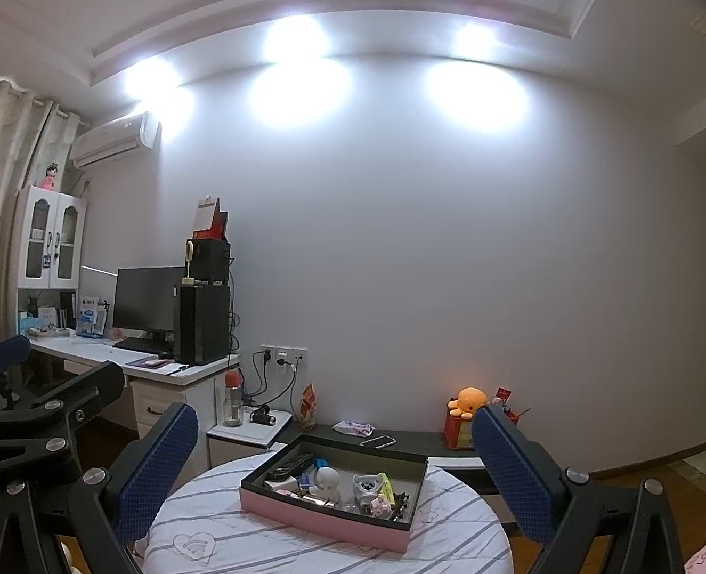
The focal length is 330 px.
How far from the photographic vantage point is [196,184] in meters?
1.755

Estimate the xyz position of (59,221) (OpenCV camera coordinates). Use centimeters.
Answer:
(-207.3, -53.1, 161.8)

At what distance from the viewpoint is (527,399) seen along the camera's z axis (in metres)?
1.510

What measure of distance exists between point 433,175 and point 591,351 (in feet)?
4.320

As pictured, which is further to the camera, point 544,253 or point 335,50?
point 335,50

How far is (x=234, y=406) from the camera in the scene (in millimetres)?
1379

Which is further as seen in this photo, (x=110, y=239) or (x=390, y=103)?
(x=110, y=239)

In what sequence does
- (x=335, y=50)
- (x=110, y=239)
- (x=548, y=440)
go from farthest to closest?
(x=110, y=239)
(x=335, y=50)
(x=548, y=440)

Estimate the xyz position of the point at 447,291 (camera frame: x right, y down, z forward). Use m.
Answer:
(0.467, 0.019, 1.585)

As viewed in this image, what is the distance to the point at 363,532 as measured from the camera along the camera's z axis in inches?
14.75

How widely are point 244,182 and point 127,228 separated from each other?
922 millimetres

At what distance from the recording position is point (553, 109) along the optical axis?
1.562 meters

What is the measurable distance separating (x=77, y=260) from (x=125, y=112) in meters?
1.252

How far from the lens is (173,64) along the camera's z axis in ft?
5.140

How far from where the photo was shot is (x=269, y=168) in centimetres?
170.8

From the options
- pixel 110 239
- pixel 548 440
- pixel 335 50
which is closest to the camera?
pixel 548 440

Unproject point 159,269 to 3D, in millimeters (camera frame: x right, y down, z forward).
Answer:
(-1055, -114, 1576)

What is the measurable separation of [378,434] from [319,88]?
1.951 metres

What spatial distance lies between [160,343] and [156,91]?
6.176 feet

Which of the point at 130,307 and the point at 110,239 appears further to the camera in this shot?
the point at 110,239

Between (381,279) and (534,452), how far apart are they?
60.77 inches

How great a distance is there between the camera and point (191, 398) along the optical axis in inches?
46.22

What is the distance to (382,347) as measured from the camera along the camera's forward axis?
1.602 metres
